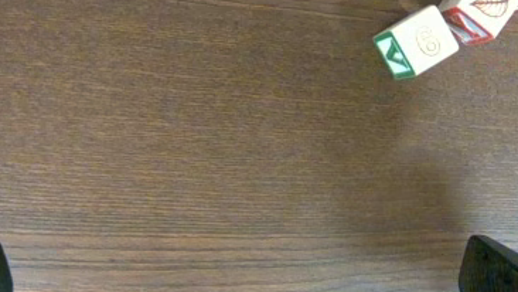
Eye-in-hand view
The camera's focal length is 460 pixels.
(1) Right or left: which way would the green-faced cube near x=415, y=43 need to move to be horizontally centred in the frame?
A: right
B: left
Solution: B
(2) Would the gripper, opening to 3 inches, be too small for the green-faced cube near x=415, y=43?
A: Yes
B: No
Solution: B
